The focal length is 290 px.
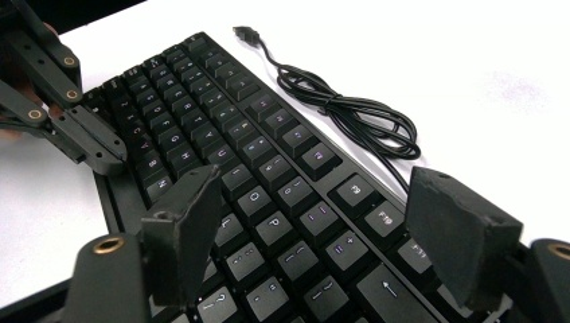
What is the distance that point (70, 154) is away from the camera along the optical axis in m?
0.165

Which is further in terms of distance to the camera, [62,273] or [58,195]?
[58,195]

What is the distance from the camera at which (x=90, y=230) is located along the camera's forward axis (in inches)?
6.99

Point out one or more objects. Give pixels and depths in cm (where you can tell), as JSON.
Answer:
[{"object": "bare USB plug", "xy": [245, 34], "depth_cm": 27.7}, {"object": "black cable", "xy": [350, 112]}]

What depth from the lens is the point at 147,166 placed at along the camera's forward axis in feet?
0.583

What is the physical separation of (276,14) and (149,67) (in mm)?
144

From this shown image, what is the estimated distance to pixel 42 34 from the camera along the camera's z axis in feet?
0.573

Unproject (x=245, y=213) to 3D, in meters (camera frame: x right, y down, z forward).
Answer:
(-0.019, 0.025, 0.144)

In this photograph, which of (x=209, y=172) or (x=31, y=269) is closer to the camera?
(x=209, y=172)

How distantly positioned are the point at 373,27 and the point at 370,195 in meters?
0.188

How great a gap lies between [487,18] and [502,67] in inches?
2.68

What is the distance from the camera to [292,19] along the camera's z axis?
0.296m

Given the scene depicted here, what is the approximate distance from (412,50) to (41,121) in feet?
0.829

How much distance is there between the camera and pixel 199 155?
18.2cm

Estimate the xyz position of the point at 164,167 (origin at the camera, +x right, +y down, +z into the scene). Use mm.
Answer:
(-73, 4, 176)

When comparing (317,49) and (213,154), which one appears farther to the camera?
(317,49)

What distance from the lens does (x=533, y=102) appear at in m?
0.179

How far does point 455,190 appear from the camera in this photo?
0.076m
